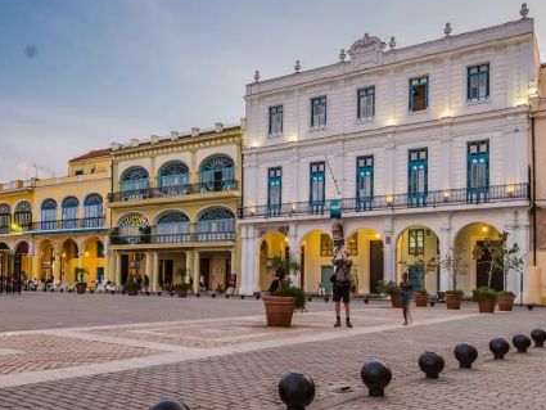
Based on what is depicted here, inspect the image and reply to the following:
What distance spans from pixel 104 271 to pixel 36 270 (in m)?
9.09

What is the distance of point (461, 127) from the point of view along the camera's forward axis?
31499 millimetres

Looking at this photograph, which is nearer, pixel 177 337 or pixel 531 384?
pixel 531 384

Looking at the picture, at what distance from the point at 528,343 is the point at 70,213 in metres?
45.4

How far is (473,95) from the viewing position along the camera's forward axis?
105ft

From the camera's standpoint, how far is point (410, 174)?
32789 millimetres

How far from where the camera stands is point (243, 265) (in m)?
36.9

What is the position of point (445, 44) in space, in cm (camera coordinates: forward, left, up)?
(3264, -1019, 933)

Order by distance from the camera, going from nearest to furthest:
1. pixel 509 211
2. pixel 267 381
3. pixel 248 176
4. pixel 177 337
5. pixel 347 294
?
pixel 267 381 → pixel 177 337 → pixel 347 294 → pixel 509 211 → pixel 248 176

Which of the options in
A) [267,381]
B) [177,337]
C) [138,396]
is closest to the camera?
[138,396]

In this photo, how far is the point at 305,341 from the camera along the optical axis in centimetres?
990

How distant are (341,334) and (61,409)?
7.56 metres

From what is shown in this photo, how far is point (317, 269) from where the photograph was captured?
3618 centimetres

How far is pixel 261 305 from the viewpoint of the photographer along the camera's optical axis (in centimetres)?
2295

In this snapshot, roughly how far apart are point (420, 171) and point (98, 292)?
84.4 feet

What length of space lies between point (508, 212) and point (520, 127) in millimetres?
4722

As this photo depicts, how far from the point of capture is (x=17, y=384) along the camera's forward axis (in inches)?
212

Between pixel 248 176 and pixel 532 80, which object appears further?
pixel 248 176

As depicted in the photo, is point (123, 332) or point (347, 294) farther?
point (347, 294)

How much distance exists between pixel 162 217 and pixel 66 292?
31.0ft

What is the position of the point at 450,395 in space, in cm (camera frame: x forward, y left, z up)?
(550, -191, -206)

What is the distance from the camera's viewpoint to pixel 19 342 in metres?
8.66

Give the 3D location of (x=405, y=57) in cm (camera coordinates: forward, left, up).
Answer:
(3405, -820, 898)
